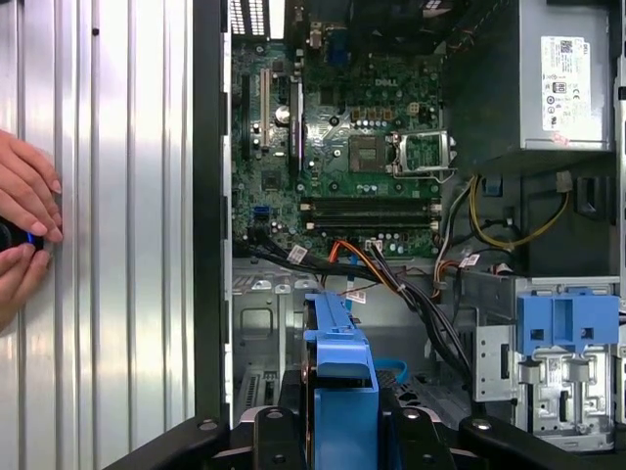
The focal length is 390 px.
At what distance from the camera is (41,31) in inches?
17.14

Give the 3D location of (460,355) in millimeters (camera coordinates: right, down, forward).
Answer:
(135, 105, 349)

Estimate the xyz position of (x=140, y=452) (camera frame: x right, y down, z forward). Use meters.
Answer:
(-0.042, 0.053, 0.095)

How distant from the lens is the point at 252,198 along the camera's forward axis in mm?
433

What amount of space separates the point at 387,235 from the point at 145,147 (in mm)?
295

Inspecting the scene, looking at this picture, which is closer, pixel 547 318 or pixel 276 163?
pixel 547 318

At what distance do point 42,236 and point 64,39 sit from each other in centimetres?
22.6

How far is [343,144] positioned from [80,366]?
1.285ft

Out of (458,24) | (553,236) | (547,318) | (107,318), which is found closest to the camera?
(547,318)

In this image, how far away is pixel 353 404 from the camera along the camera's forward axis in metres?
0.125

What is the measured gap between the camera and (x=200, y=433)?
104 mm

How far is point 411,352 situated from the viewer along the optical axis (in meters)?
0.469

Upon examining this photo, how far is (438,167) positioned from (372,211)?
87mm

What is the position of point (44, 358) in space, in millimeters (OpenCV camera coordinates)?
(-301, 135, 434)

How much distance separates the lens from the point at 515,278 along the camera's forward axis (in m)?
0.314

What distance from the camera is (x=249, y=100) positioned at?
0.432 metres

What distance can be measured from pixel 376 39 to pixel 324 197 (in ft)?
0.544

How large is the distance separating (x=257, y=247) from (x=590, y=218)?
0.301 meters

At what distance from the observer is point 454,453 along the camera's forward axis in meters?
0.107

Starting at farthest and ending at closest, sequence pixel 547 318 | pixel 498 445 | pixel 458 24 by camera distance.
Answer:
1. pixel 458 24
2. pixel 547 318
3. pixel 498 445

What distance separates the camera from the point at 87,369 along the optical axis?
1.435 feet

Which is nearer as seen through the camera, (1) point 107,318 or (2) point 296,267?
(2) point 296,267

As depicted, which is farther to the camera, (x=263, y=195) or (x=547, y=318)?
(x=263, y=195)
